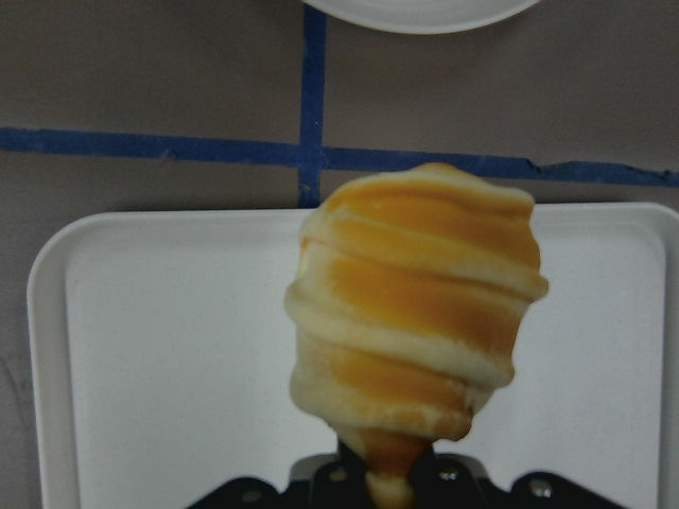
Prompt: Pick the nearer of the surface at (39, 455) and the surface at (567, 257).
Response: The surface at (39, 455).

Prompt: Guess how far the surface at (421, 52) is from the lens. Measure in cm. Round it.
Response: 22 centimetres.

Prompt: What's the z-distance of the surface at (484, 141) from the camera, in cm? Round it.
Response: 23 centimetres.

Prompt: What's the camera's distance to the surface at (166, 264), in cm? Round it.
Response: 21 centimetres.

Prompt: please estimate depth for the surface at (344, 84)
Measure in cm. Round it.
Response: 22 centimetres.

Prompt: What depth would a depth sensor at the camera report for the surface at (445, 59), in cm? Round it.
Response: 22 centimetres.

